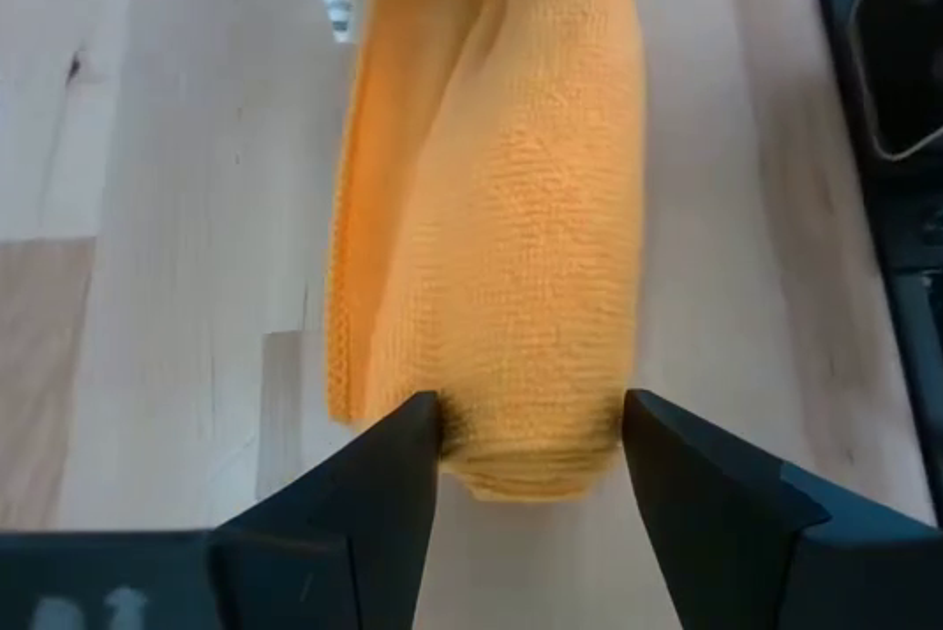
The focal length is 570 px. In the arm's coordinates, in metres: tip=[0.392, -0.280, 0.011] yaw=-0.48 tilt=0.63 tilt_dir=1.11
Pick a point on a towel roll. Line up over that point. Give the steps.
Towel roll: pixel (520, 435)
Going straight down, the gripper lands at: (526, 418)
Offset right in the picture ≈ -0.001 m
Offset up in the picture ≈ -0.004 m
Picture right, in the arm's axes = (cos(yaw), sin(yaw)) = (cos(-0.48), sin(-0.48)) = (0.887, -0.462)
Picture up, in the arm's axes = (-sin(yaw), cos(yaw)) = (0.462, 0.887)
Move = offset right * picture right + offset up * picture up = -0.001 * (0.887, -0.462) + (-0.004) * (0.462, 0.887) = (-0.003, -0.003) m
Target = tip + move = (0.392, -0.280) + (-0.003, -0.003) = (0.389, -0.283) m
Distance to move = sqrt((-0.003)^2 + (-0.003)^2) = 0.004 m
Lined up before the move (within 0.02 m)? 0.004 < 0.02, so yes
